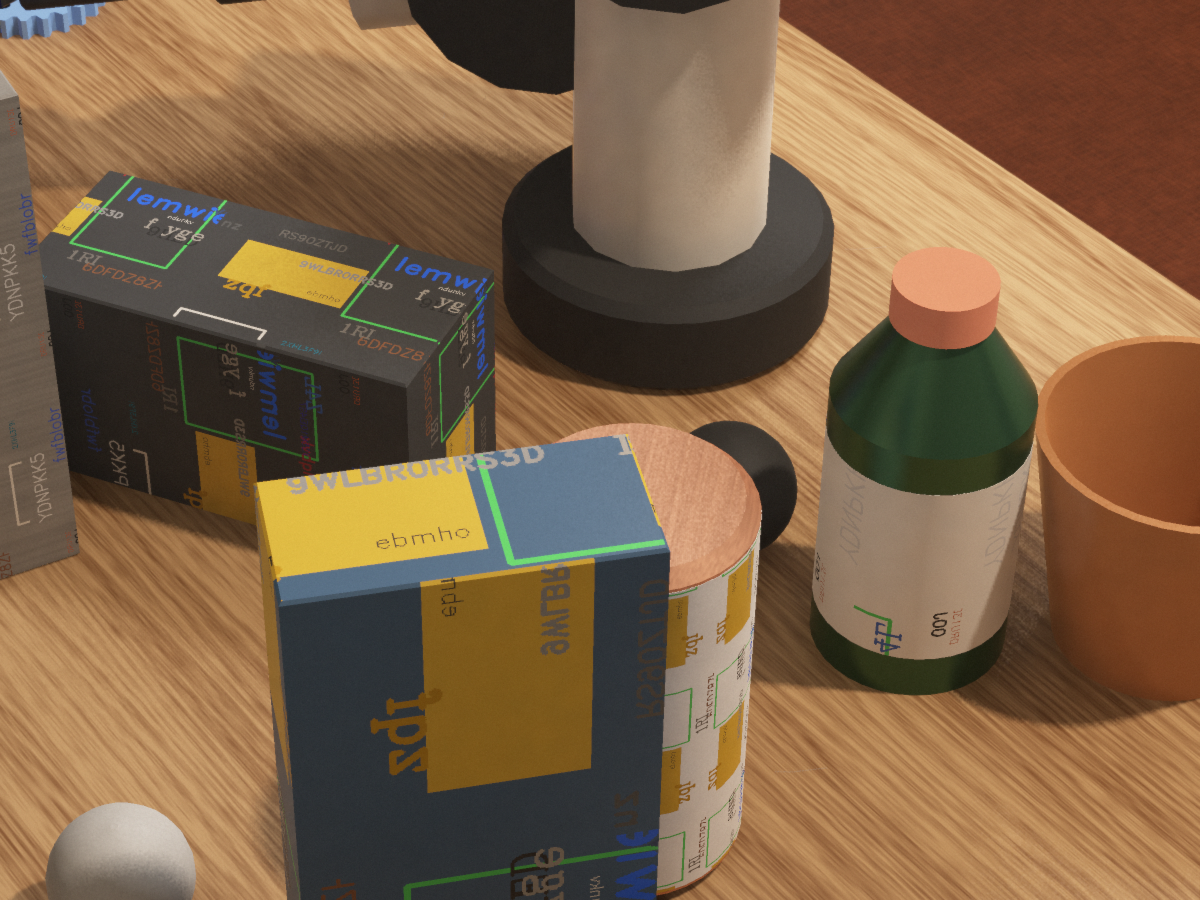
farthest of the point at (1142, 179) and the bottle at pixel (923, 484): The point at (1142, 179).
farthest of the box at pixel (256, 346) and the point at (9, 44): The point at (9, 44).
farthest of the point at (864, 6) and the point at (259, 659): The point at (864, 6).
